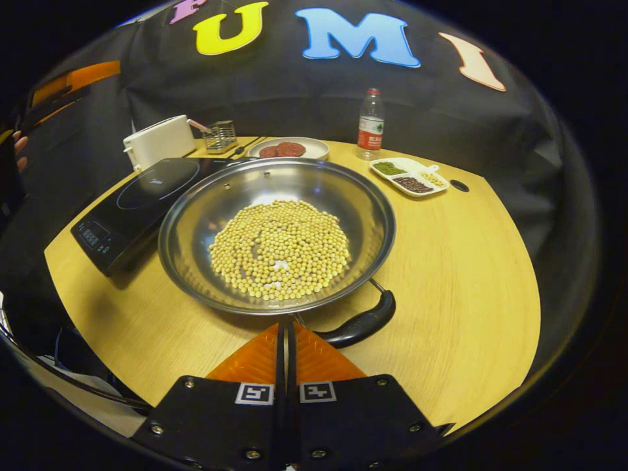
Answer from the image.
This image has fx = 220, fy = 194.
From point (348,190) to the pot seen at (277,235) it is 11.7 centimetres.
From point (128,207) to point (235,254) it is 23.4 centimetres.
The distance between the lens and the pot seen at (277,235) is 26.4 centimetres.
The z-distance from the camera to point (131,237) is 20.4 centimetres.
